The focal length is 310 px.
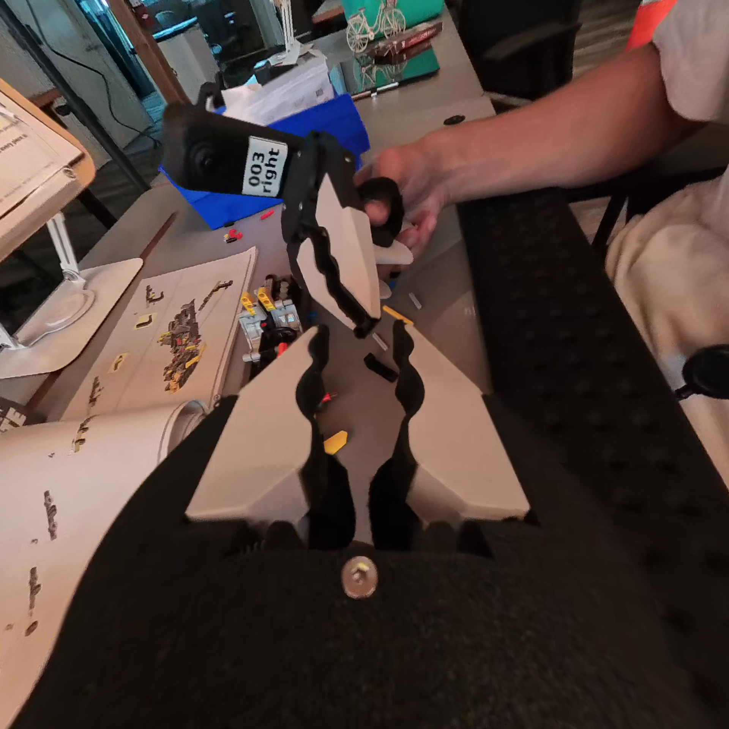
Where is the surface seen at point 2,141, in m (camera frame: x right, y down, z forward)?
(-0.418, -0.258, 0.353)

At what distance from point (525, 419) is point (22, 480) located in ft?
1.27

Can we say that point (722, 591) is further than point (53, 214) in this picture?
No

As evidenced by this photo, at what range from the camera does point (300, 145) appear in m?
0.23

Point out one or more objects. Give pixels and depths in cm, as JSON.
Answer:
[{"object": "blue bin", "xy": [339, 119], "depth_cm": 42.5}, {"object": "open instruction booklet", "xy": [169, 339], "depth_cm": 36.3}]

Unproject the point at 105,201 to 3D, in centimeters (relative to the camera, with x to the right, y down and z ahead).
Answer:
(-260.0, -163.5, 307.3)

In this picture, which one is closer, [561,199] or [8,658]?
[8,658]

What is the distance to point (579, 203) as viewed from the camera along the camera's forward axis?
129.1cm

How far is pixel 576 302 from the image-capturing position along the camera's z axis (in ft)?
0.75

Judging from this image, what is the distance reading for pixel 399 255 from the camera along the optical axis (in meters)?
0.19

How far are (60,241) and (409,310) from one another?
0.52 metres

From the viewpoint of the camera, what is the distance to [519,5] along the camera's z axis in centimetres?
85.6

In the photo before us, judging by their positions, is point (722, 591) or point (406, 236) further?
point (406, 236)

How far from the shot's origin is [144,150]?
394.1 centimetres

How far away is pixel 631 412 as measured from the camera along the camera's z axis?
0.18m

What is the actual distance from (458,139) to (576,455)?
0.901 feet

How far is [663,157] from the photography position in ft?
1.05

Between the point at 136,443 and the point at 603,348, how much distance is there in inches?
13.64
